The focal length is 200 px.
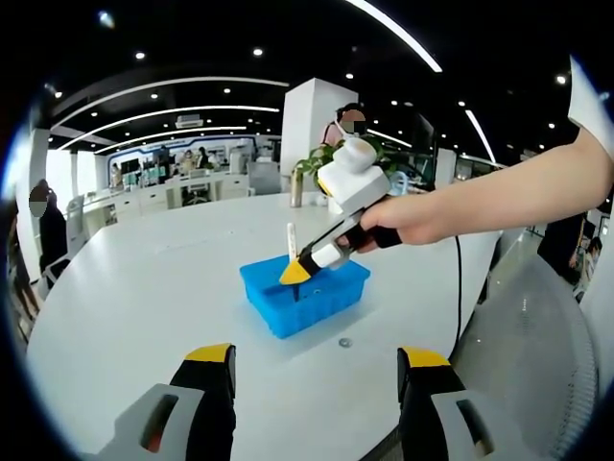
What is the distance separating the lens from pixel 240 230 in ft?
1.948

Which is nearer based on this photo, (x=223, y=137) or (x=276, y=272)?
(x=276, y=272)

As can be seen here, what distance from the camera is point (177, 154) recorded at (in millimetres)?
3669

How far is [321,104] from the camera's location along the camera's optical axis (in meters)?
2.528

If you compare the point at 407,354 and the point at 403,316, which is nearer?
the point at 407,354

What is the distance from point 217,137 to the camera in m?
4.034

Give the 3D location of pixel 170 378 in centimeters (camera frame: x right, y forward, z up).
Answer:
(-17.2, 15.1, -15.1)

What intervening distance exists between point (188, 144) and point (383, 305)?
5496 mm

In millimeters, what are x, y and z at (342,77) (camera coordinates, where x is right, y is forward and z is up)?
(401, 2422, 2835)

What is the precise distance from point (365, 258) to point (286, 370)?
32.9 cm

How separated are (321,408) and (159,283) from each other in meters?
0.366

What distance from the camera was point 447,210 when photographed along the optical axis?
17.5cm

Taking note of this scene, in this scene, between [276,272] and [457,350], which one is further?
[276,272]

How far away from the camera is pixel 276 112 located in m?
4.098

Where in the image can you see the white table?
[145,317]

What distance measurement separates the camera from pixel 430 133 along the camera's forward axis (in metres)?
1.611

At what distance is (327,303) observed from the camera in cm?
26.8

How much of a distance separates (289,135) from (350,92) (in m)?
1.331
